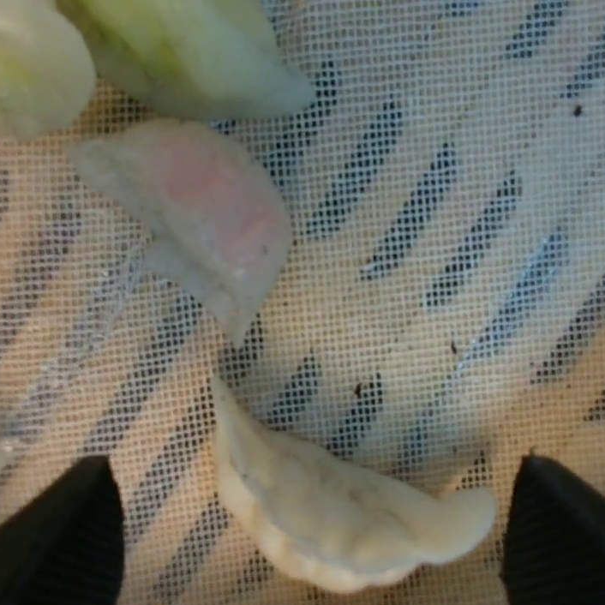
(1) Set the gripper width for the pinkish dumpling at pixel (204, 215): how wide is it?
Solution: around 0.025 metres
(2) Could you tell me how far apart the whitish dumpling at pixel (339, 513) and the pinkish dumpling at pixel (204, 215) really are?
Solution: around 0.058 metres
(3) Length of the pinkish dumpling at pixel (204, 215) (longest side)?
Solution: around 0.036 metres
